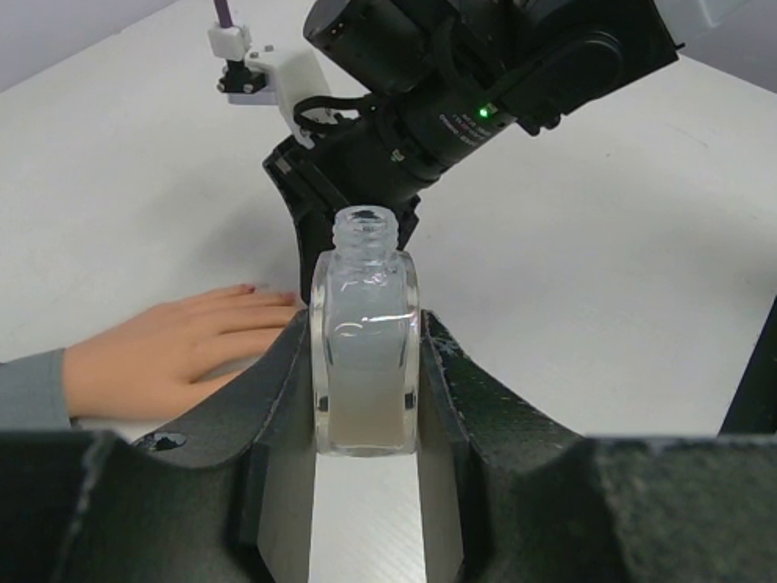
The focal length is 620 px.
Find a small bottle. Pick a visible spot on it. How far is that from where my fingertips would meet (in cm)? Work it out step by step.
Where the fingertips would meet: pixel (368, 324), depth ≈ 14.9 cm
Small bottle: pixel (363, 305), depth ≈ 13.4 cm
Forward = object depth − fingertip depth = 13.4 − 14.9 = -1.5 cm
Right of the fingertips ≈ -0.1 cm
Down from the fingertips ≈ -0.6 cm
Total distance = √(forward² + right² + down²) = √((-1.5)² + (-0.1)² + (-0.6)²) = 1.6 cm
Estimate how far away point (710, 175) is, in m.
0.587
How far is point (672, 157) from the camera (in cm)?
60.0
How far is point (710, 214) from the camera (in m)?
0.556
